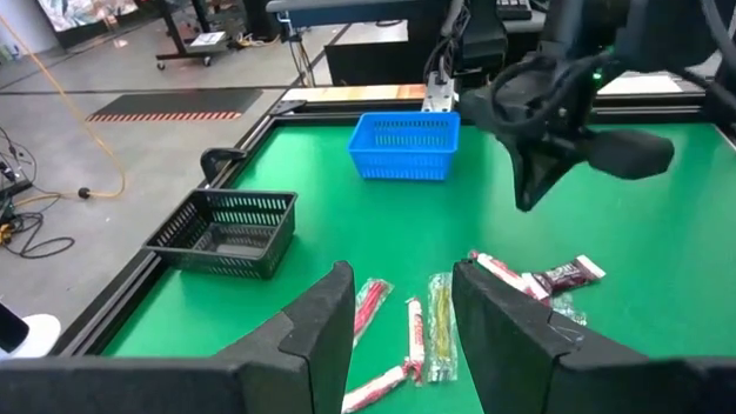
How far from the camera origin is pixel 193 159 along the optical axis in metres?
2.476

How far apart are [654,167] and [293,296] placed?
34.4 cm

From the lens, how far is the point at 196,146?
262.2cm

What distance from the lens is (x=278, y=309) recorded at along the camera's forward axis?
40.3 centimetres

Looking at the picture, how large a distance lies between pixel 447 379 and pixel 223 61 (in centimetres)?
436.5

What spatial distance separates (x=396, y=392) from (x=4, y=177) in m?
3.350

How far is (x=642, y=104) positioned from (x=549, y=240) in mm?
360

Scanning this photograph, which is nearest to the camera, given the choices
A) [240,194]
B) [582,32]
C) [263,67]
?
[582,32]

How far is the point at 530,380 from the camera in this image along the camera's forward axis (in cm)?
6.4

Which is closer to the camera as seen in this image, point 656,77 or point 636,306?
point 636,306

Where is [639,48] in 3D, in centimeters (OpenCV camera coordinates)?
(16.5, -9.6, 23.0)

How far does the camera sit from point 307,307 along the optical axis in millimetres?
77

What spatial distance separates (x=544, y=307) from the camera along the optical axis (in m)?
0.075

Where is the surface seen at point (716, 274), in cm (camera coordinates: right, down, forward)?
(33.9, 6.6, 36.4)

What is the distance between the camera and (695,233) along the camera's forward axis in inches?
16.00

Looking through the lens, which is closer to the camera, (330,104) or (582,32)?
(582,32)

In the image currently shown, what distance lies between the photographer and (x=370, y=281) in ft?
1.353

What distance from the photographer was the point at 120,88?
12.427 ft

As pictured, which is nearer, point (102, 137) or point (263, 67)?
point (102, 137)

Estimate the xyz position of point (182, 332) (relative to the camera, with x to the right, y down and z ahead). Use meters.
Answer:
(-0.194, 0.131, 0.395)

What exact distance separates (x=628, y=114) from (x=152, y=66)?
4.805m

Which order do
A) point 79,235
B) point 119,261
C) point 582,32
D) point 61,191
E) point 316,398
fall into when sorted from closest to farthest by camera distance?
point 316,398
point 582,32
point 119,261
point 79,235
point 61,191

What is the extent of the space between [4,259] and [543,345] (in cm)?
267.7
